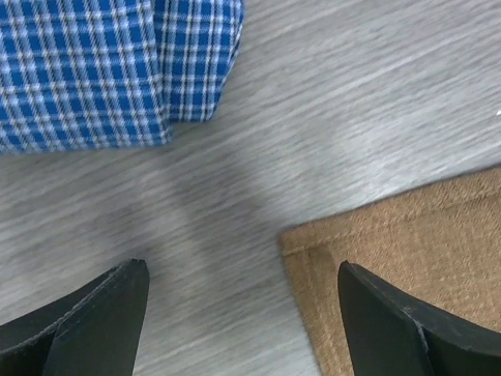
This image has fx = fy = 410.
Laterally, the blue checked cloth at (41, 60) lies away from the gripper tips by 55 mm to the left.
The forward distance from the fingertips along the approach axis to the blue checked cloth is 26 mm.
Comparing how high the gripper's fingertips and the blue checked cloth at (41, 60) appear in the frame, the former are lower.
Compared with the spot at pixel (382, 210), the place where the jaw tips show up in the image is lower.
